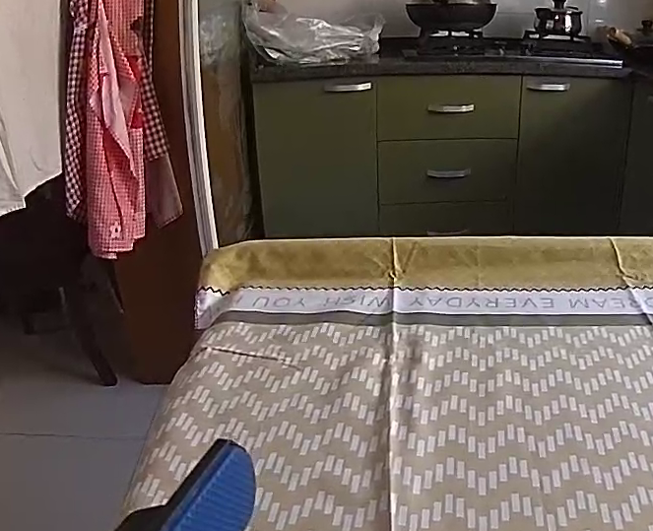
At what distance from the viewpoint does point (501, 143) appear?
1.925 m

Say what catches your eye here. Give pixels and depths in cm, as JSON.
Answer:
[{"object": "bench", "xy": [528, 423], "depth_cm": 41.2}]

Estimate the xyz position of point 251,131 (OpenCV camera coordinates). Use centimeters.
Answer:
(-26.9, -44.9, 203.4)

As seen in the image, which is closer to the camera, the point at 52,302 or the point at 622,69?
the point at 622,69

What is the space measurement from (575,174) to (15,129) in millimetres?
1725

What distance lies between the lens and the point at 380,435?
16.59 inches

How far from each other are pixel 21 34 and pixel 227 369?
975mm

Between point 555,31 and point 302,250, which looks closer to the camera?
point 302,250

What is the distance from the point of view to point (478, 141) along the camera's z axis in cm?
192.8

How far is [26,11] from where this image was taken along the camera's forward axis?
1089 mm

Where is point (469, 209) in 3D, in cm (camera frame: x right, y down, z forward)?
(48.6, -19.4, 203.3)

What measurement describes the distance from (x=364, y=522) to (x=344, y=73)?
170.4cm

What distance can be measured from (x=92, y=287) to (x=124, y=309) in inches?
11.16

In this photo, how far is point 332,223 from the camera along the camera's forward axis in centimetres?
209.2

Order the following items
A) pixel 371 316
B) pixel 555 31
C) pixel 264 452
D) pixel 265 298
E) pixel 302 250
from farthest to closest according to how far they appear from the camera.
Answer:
1. pixel 555 31
2. pixel 302 250
3. pixel 265 298
4. pixel 371 316
5. pixel 264 452

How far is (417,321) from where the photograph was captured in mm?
558

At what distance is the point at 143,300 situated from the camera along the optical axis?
1.606 m

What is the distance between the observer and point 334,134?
1957mm
